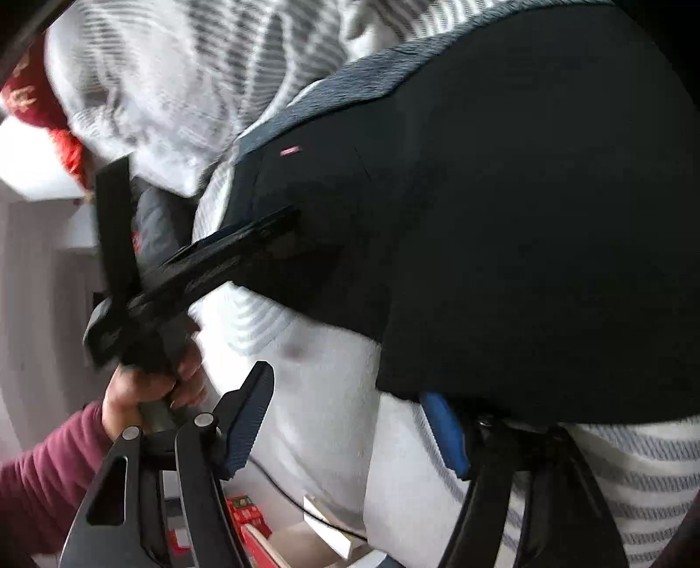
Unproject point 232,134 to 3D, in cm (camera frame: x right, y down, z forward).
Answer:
(-16.9, -24.5, 32.3)

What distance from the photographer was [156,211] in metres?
0.57

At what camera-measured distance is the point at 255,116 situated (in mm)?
284

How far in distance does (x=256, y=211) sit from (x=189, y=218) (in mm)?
528

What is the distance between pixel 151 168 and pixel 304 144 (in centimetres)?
46.8

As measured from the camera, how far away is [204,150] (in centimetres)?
36.1

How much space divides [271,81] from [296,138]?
108 mm

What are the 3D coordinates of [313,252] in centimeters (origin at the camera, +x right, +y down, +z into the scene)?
(-2.4, -3.5, 20.4)

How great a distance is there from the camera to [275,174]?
0.24m

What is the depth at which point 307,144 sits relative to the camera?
207 millimetres

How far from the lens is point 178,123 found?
293 mm

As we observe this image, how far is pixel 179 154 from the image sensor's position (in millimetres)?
372

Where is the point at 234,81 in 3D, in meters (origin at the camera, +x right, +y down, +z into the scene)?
(-0.131, -0.257, 0.221)

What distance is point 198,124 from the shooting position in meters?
0.30

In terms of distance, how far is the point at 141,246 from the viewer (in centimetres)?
58.5

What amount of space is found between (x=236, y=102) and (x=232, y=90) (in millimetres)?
20
